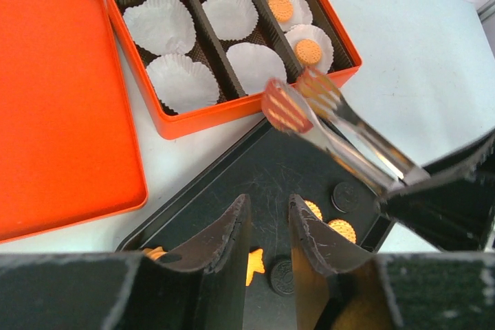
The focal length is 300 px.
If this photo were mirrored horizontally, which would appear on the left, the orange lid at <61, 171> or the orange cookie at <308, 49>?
the orange cookie
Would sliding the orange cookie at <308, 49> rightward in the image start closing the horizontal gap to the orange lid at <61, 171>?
no
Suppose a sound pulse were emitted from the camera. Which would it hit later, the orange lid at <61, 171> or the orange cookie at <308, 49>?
the orange cookie
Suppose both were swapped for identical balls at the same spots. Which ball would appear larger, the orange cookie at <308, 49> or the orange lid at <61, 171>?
the orange lid
